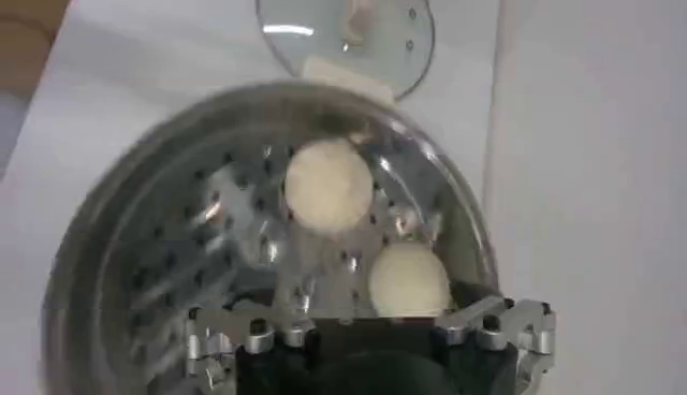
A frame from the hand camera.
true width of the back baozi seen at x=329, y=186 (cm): 7.1
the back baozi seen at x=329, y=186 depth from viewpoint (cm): 27.5
